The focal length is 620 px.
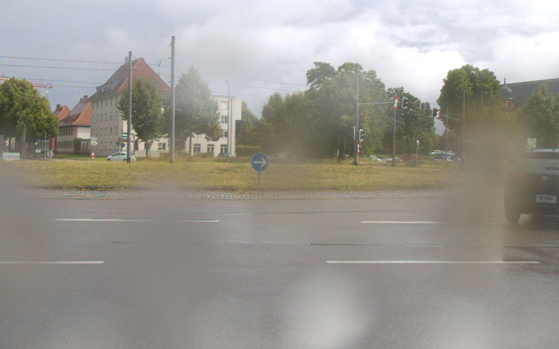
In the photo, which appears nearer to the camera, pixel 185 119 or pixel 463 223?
pixel 463 223

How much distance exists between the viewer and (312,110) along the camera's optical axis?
78083 mm

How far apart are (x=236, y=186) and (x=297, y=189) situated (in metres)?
1.96

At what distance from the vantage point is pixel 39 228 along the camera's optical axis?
35.7ft

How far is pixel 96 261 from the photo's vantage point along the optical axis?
8.08m

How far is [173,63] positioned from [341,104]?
121 ft

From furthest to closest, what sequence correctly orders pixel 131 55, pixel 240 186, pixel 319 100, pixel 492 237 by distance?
pixel 319 100, pixel 131 55, pixel 240 186, pixel 492 237

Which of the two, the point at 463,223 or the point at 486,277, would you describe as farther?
the point at 463,223

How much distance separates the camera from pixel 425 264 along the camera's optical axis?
8.56 metres

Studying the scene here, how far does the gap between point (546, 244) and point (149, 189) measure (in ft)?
38.3

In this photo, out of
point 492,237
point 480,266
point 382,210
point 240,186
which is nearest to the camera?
point 480,266

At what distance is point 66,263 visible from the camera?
793cm

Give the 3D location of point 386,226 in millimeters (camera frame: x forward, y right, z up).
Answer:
(12095, 2088, -970)

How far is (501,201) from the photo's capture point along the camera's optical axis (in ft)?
39.6

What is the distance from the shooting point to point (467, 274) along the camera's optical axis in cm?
764

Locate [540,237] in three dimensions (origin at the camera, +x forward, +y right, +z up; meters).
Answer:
(12.18, 5.14, -1.20)

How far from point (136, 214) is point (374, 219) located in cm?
502

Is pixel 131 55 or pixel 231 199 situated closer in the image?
pixel 231 199

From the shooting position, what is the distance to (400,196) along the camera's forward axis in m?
18.7

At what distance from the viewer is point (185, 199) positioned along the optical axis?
16601 mm

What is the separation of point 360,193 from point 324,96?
60.5m

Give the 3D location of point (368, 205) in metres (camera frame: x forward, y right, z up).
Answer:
(15.84, 2.28, -0.77)

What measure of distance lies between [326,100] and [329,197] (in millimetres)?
61530
